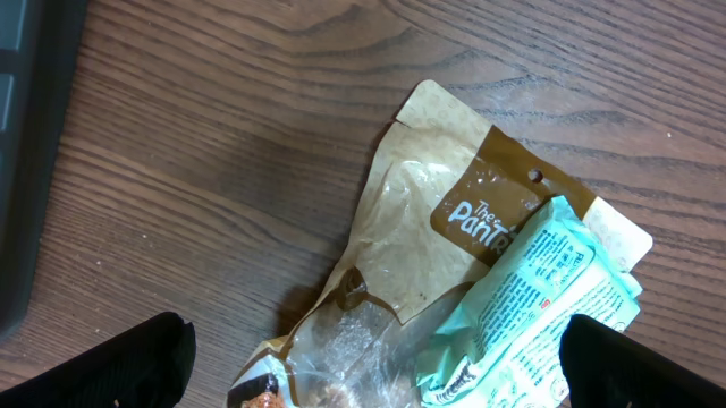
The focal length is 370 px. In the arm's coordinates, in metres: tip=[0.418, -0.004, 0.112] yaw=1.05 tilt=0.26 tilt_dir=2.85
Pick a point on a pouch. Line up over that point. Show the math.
Pouch: pixel (420, 239)
Where the gripper would land: (373, 236)
Offset right in the image ≈ 0.023 m
Offset up in the image ≈ -0.003 m
Image right, in the arm's axes = (cos(yaw), sin(yaw)) = (cos(1.05), sin(1.05)) = (0.498, 0.867)
Image up, in the arm's axes = (-sin(yaw), cos(yaw)) = (-0.867, 0.498)
Move = offset right × image right + offset up × image up = 0.023 × (0.498, 0.867) + (-0.003) × (-0.867, 0.498) = (0.014, 0.018) m
Target = tip + move = (0.418, -0.004) + (0.014, 0.018) = (0.432, 0.014) m
Distance to move = √(0.014² + 0.018²) = 0.023 m
Lined up to begin with (within 0.02 m)? 0.023 ≥ 0.02, so no
